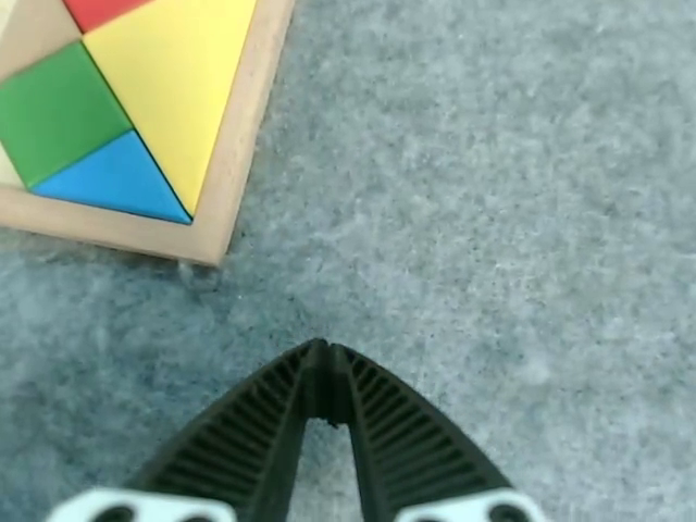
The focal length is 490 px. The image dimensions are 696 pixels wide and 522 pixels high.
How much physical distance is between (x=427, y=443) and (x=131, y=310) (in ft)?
0.315

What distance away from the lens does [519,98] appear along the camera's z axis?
15.9 cm

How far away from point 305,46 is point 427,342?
10.3 centimetres

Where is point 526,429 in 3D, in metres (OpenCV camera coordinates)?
(0.047, 0.047, 0.137)

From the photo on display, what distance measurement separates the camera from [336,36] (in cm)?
16.2

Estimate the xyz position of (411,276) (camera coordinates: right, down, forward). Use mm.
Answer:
(16, 5, 146)

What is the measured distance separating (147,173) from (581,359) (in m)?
0.137

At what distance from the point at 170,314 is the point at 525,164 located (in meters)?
0.117

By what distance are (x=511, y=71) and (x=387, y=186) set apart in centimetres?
5.7

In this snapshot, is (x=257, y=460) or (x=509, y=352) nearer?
(x=257, y=460)

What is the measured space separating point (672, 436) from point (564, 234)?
6.4 cm

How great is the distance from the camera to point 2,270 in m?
0.144

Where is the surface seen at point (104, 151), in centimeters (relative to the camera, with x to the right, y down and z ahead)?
(-7.4, -3.2, 14.4)

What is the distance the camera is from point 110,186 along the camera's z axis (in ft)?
0.466

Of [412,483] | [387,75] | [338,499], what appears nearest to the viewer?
[412,483]

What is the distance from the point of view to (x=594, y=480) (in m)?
0.135

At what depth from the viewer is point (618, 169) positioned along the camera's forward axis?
0.154m

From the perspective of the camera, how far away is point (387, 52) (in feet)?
0.530

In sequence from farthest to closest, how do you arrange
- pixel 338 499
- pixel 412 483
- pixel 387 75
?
pixel 387 75
pixel 338 499
pixel 412 483

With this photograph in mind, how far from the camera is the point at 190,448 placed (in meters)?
0.085

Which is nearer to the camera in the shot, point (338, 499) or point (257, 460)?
point (257, 460)

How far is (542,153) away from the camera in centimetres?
15.5

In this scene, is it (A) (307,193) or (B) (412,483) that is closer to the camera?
(B) (412,483)
